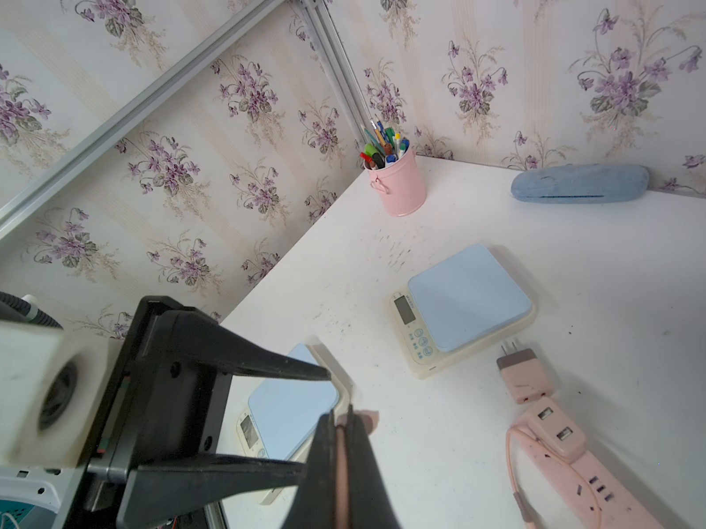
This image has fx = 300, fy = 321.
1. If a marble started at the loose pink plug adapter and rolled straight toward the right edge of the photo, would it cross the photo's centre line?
no
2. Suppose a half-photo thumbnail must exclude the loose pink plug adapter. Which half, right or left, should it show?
left
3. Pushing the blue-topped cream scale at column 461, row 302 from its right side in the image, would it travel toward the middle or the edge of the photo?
the middle
